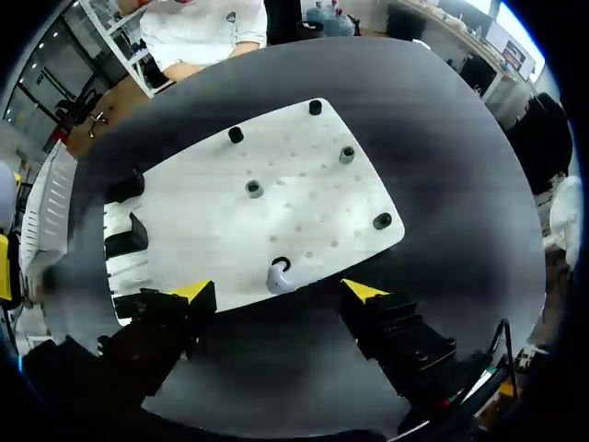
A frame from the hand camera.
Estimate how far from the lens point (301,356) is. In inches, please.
4.8 inches
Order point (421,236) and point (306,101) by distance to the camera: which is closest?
Point (421,236)
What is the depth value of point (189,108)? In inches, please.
8.1 inches
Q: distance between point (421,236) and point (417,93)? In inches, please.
7.9 inches
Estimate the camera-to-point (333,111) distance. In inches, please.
6.7 inches
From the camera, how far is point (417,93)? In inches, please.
7.1 inches
